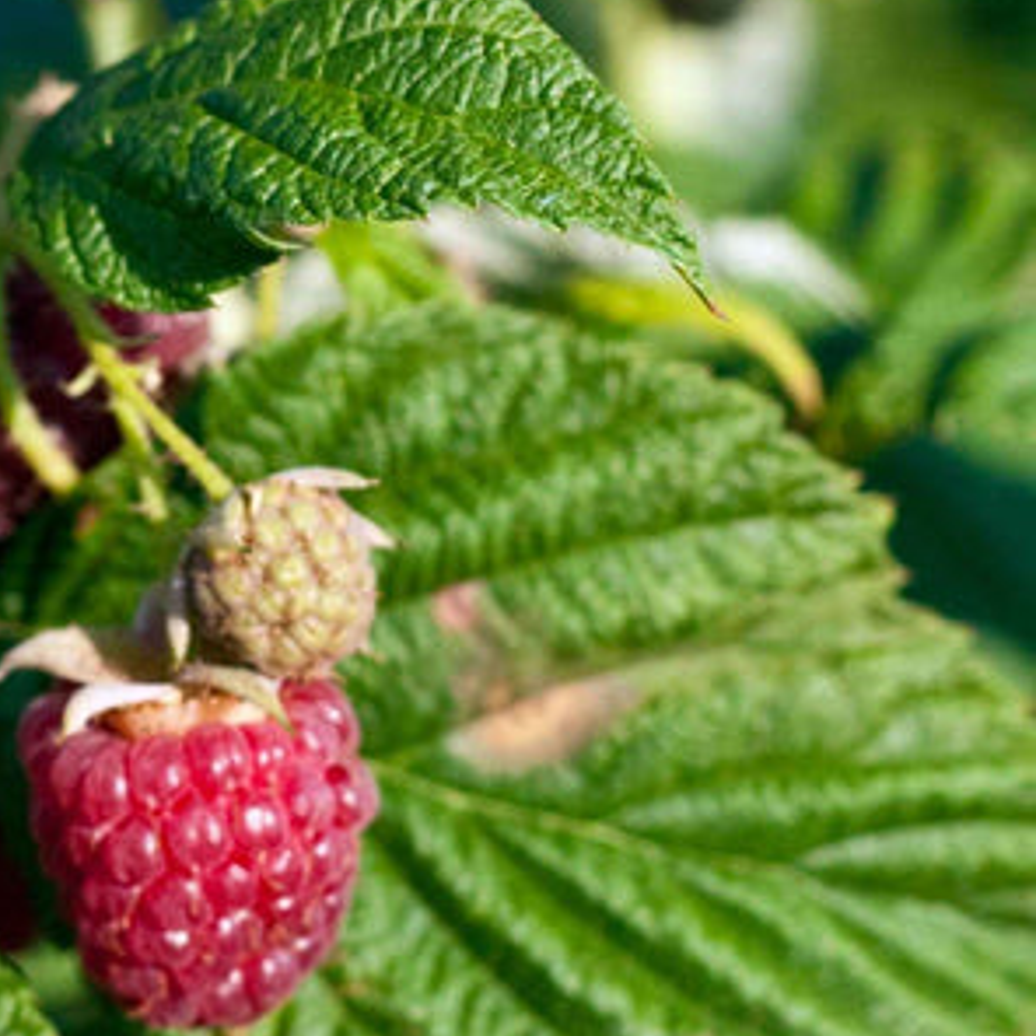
Input: please estimate depth for the green leaf at (x=334, y=134)
Reply in plain English.
Output: Approximately 197 mm.
Input: Please give distance of the green leaf at (x=334, y=134) from the point at (x=337, y=617). Reply in plain English.
Output: Somewhere around 27 mm.
Input: What's the spatial distance between the point at (x=61, y=341) and the point at (x=78, y=232)? Reply in plain English.
Output: 20 mm or so.
Input: More than 300 mm between the camera and the point at (x=845, y=621)? Write 1 for yes and 0 for no.
Output: 0
Input: Does the point at (x=78, y=232) lie beyond 440 mm of the camera? Write 1 for yes and 0 for no.
Output: 0
